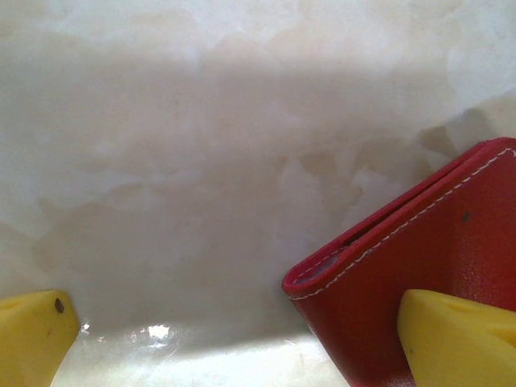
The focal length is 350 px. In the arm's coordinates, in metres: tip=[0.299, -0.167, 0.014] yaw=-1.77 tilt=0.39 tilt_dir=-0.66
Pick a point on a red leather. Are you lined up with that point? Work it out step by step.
Red leather: at (444, 239)
Going straight down, the gripper lands at: (228, 297)
Offset right in the picture ≈ 0.054 m
Offset up in the picture ≈ 0.019 m
Picture right, in the arm's axes = (cos(yaw), sin(yaw)) = (cos(-1.77), sin(-1.77)) = (-0.198, -0.980)
Picture up, in the arm's axes = (-sin(yaw), cos(yaw)) = (0.980, -0.198)
Move = offset right × picture right + offset up × picture up = 0.054 × (-0.198, -0.980) + 0.019 × (0.980, -0.198) = (0.008, -0.057) m
Target = tip + move = (0.299, -0.167) + (0.008, -0.057) = (0.307, -0.224) m
Length of the move = √(0.008² + (-0.057)²) = 0.058 m
Lined up (within 0.02 m)? 0.058 ≥ 0.02, so no
